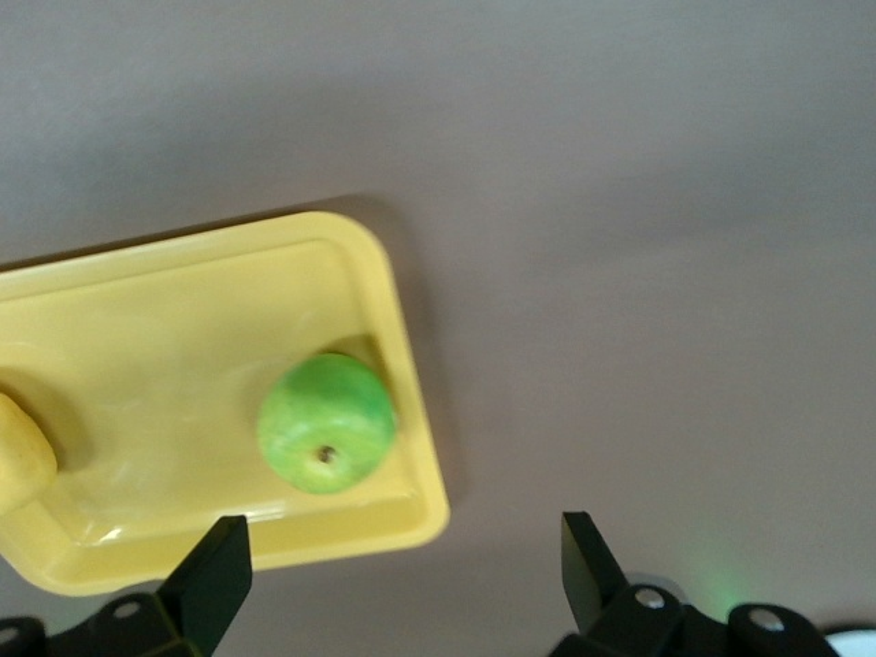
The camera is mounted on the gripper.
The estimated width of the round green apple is 79 mm.
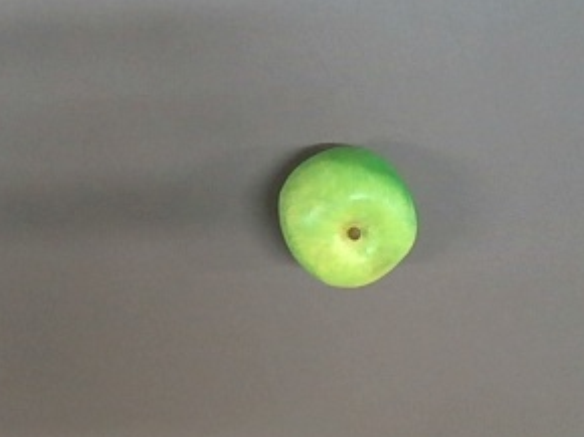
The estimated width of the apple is 82 mm.
